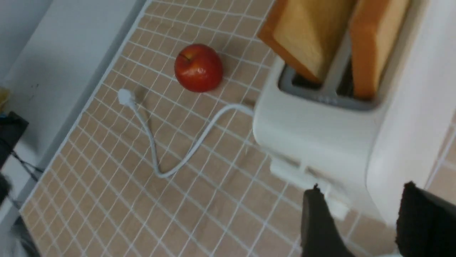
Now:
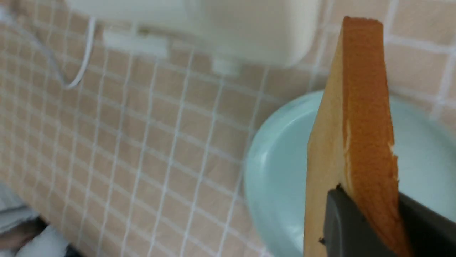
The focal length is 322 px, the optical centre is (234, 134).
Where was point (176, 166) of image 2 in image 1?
out of view
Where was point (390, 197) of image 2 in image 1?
on the gripper
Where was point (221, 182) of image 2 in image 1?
out of view
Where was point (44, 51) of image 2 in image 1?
[148, 140]
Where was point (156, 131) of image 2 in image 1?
[234, 240]
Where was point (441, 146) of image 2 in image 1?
out of view
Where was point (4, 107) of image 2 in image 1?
[86, 172]
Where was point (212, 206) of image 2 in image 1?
out of view
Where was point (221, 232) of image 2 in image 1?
out of view
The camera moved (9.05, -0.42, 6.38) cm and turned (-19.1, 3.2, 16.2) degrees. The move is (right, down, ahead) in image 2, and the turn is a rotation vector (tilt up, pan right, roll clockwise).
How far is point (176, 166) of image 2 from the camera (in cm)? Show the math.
In image 1: out of view, so can't triangulate
Depth ≈ 38.8 cm
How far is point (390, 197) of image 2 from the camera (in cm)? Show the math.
In image 1: it moves with the camera, so can't triangulate
Depth ≈ 9.2 cm
